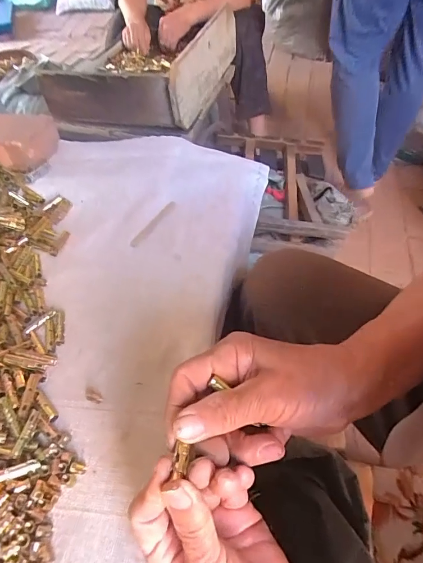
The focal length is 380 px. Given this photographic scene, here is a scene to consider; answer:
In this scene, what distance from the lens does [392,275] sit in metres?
1.12

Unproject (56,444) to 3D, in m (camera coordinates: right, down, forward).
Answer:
(-0.132, 0.139, 0.320)

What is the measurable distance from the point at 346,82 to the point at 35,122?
87.1cm

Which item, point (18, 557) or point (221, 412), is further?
point (18, 557)

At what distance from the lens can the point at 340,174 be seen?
1.26 m

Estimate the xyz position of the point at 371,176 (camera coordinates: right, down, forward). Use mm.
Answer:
(559, -369, 1320)

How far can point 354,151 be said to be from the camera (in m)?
1.23

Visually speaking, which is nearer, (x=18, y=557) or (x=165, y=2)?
(x=18, y=557)

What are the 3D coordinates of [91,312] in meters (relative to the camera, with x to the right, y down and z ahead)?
(-0.134, 0.035, 0.420)

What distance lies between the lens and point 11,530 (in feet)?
0.92

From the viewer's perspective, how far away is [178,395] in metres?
0.24

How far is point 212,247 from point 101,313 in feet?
0.49

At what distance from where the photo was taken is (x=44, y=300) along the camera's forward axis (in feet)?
1.41

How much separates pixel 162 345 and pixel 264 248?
52.1cm

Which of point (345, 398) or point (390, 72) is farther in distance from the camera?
point (390, 72)

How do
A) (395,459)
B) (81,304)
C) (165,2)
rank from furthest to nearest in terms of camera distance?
(165,2)
(81,304)
(395,459)

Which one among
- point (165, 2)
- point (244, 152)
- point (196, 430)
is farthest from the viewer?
point (165, 2)

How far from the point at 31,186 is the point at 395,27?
1.02 metres

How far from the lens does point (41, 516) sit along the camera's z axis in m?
0.29

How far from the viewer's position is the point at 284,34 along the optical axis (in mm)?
1969

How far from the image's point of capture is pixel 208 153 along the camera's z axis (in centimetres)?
58.6

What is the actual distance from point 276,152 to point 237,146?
0.350 feet

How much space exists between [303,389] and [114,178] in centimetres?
44.6
